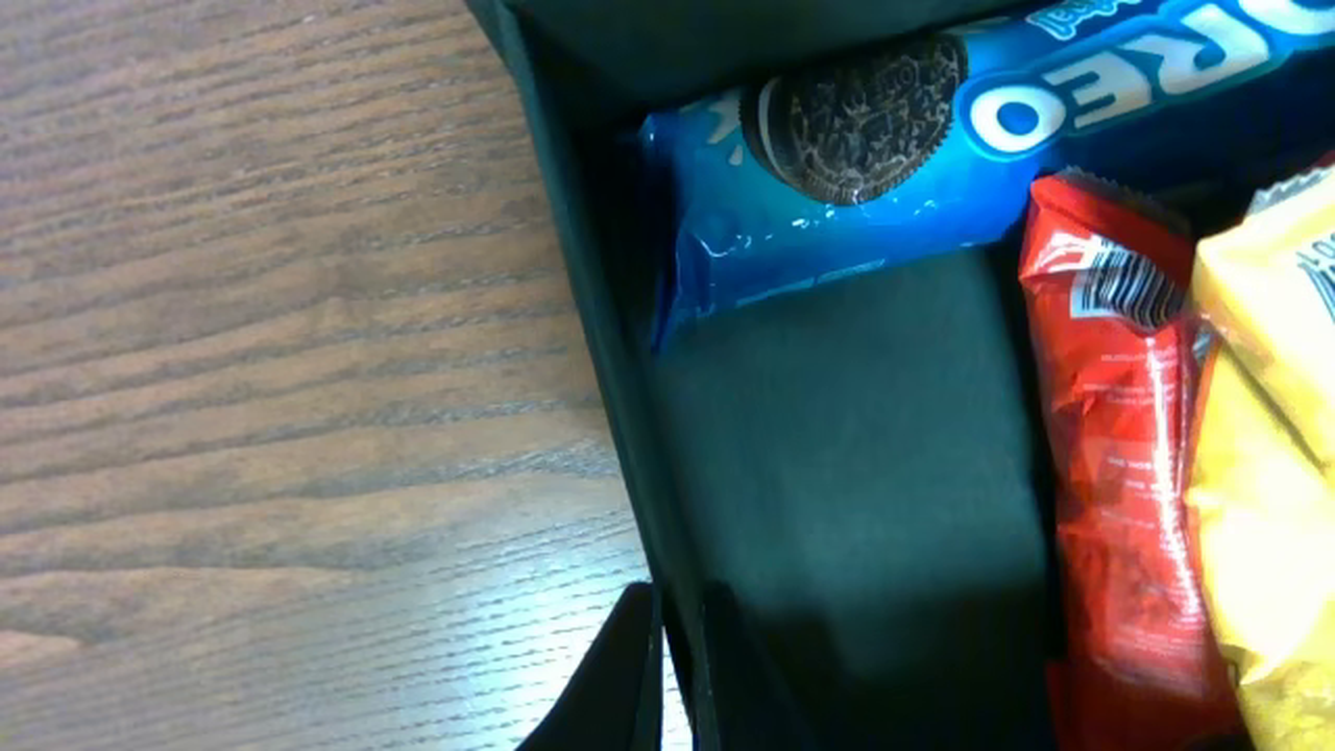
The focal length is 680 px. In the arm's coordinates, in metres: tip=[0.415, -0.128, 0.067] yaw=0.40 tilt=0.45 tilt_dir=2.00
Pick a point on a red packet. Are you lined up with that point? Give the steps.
Red packet: at (1119, 418)
Where the gripper would land: (671, 514)
Offset right in the picture ~ 0.086 m
Offset up in the picture ~ 0.027 m
Picture right, in the arm's axes = (cos(yaw), sin(yaw)) = (cos(0.40), sin(0.40)) = (0.921, 0.389)
Picture up, in the arm's axes = (-sin(yaw), cos(yaw)) = (-0.389, 0.921)
Move = offset right * picture right + offset up * picture up = 0.086 * (0.921, 0.389) + 0.027 * (-0.389, 0.921) = (0.069, 0.058) m
New position = tip + move = (0.415, -0.128) + (0.069, 0.058) = (0.484, -0.070) m
Distance to move = sqrt(0.069**2 + 0.058**2) = 0.090 m
Lined up (within 0.02 m)? 0.090 >= 0.02, so no
